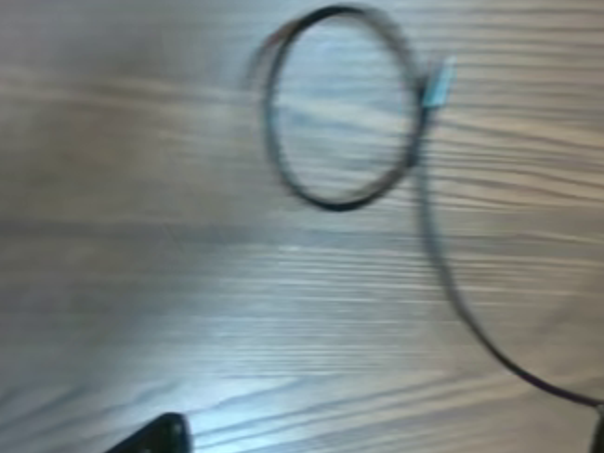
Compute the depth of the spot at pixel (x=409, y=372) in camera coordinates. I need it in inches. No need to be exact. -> 15 inches.
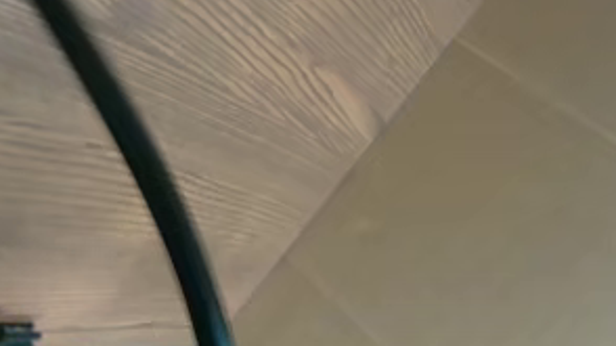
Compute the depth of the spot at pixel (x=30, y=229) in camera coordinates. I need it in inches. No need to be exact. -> 22 inches.
